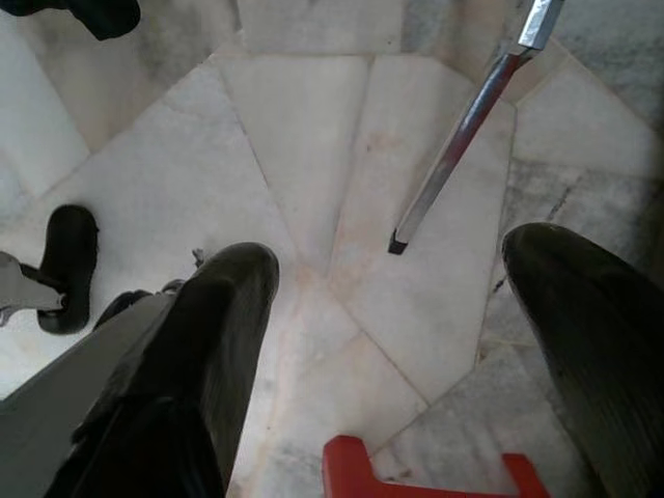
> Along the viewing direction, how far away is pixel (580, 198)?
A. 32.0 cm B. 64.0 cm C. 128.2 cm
B. 64.0 cm
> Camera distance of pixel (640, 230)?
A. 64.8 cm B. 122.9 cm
A. 64.8 cm
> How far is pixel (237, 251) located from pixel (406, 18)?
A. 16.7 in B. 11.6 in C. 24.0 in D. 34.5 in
C. 24.0 in
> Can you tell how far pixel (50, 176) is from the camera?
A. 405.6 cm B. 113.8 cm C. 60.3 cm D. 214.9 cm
C. 60.3 cm
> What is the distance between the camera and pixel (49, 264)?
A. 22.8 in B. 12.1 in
A. 22.8 in
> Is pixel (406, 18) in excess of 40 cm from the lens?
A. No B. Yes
B. Yes
